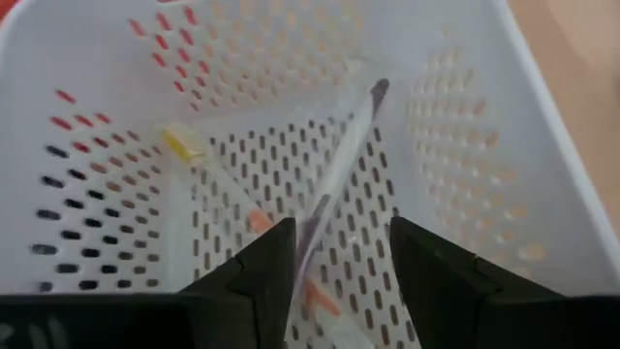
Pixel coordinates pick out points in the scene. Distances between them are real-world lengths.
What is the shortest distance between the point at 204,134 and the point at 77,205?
7.4 centimetres

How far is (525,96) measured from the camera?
0.082 m

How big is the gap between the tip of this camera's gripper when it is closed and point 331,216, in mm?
45

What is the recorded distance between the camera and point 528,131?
81 mm

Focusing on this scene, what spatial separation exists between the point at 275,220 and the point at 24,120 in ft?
0.329

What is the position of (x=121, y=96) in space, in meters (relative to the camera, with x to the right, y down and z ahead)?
(-0.080, -0.033, 0.130)

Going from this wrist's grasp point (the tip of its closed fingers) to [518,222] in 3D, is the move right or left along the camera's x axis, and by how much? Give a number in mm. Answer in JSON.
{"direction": "right", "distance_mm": 47}

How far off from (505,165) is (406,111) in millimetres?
70

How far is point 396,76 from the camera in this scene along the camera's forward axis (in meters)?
0.150

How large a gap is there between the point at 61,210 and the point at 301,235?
0.307 feet

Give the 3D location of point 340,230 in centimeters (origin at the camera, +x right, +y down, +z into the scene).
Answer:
(1.4, 2.6, 15.2)

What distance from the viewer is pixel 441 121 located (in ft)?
0.421

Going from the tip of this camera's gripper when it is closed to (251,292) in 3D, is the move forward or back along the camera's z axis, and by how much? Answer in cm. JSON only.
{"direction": "back", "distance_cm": 5.1}

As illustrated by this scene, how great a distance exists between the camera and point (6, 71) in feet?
0.308

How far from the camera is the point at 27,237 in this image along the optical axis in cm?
8.9

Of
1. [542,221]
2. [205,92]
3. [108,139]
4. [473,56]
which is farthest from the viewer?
[205,92]

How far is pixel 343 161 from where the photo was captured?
0.163m

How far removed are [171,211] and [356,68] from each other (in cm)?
11.7

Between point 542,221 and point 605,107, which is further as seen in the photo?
point 605,107

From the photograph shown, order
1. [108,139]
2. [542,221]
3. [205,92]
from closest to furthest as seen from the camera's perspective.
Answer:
[542,221]
[108,139]
[205,92]

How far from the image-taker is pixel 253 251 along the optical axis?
0.077 meters

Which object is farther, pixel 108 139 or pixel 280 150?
pixel 280 150

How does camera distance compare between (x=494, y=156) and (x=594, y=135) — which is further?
(x=594, y=135)

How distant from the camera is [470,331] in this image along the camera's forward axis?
0.201 ft

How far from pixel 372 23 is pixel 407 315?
126 millimetres

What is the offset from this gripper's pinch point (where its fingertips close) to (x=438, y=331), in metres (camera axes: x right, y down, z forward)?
(0.019, 0.018, -0.036)

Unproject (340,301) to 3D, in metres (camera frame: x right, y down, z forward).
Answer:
(0.013, 0.057, 0.141)
